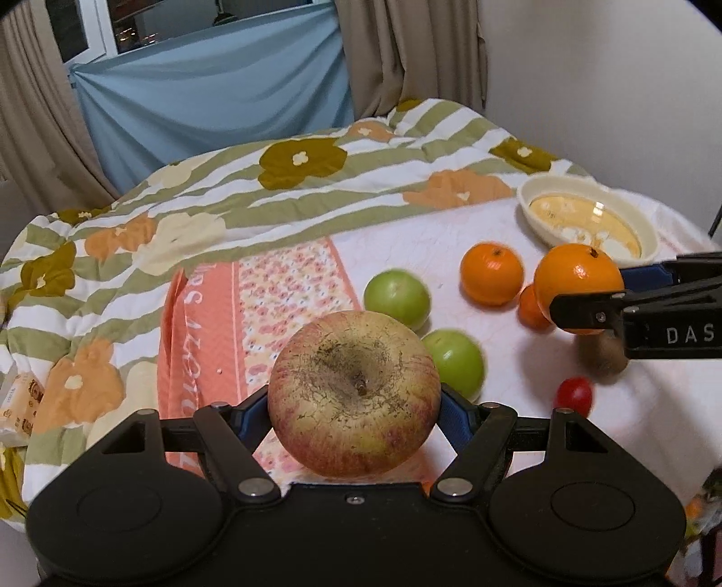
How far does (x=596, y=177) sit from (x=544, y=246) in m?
0.97

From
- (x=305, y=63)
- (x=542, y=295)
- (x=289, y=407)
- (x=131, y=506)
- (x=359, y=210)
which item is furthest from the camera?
(x=305, y=63)

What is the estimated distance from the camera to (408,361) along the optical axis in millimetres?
121

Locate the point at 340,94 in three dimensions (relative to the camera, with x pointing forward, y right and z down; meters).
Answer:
(1.289, -0.069, -0.995)

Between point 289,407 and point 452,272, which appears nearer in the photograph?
point 289,407

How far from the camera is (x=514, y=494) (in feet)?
0.18

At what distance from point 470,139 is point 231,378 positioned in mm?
1099

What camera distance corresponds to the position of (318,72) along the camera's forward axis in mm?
1186

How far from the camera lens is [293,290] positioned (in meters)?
0.32

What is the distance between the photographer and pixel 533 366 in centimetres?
23.4

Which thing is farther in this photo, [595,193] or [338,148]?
[338,148]

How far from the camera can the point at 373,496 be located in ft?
0.20

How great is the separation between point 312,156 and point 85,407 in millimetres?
838

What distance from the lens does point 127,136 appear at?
104.6cm

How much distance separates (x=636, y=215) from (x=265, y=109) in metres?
1.40

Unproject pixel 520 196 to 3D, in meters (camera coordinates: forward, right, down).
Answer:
(0.343, 0.193, -0.138)

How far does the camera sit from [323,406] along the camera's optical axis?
0.11 meters

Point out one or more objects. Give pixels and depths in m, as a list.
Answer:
- pink patterned cloth (253,316): 0.302 m
- brown kiwi (603,357): 0.199 m
- large reddish-yellow apple (354,393): 0.113 m
- red tomato (573,395): 0.189 m
